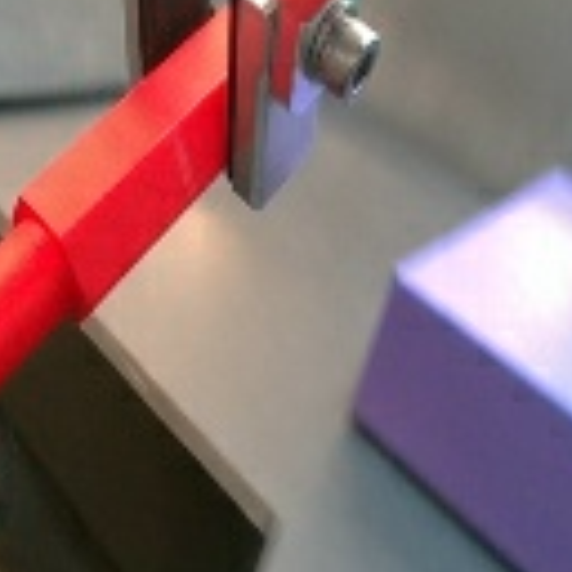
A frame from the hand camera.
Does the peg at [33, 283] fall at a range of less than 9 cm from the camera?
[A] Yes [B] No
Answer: B
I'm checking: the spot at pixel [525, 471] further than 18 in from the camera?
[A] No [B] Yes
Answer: A
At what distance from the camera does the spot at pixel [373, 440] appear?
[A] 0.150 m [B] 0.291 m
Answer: B
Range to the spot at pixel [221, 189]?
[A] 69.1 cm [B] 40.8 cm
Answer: B
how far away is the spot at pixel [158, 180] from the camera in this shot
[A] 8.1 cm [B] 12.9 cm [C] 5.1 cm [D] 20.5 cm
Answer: B
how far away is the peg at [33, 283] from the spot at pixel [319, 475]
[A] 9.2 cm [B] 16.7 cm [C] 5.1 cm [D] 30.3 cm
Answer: B
